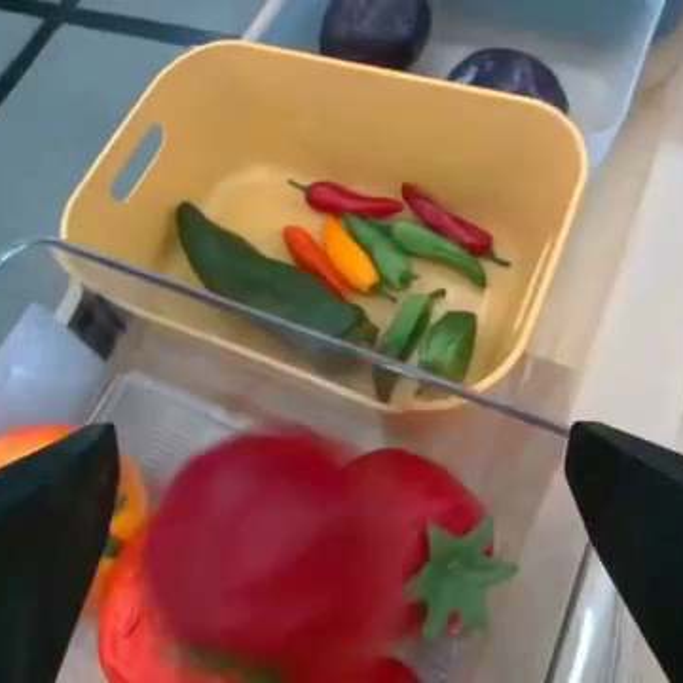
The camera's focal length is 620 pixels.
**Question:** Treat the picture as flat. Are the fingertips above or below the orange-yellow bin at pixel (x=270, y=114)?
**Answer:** In the picture, the fingertips are below the orange-yellow bin at pixel (x=270, y=114).

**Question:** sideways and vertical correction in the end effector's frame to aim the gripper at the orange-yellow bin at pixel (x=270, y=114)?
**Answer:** Move 2.0 cm to the left and 6.1 cm up.

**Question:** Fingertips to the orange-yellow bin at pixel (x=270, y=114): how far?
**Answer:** Looks like 26.2 cm.

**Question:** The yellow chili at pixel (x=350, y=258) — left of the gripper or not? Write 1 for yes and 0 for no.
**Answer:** 0

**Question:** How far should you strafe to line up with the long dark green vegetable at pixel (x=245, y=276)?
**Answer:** Approximately 3.1 cm to the left.

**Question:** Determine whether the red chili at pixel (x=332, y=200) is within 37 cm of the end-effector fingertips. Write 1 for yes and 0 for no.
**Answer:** 1

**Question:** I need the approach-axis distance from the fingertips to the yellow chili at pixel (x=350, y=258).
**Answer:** Roughly 22.0 cm.

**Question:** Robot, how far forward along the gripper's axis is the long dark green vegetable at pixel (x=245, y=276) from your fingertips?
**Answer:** 20.1 cm forward.

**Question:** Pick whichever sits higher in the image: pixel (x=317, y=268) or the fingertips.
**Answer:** Pixel (x=317, y=268) is higher in the image.

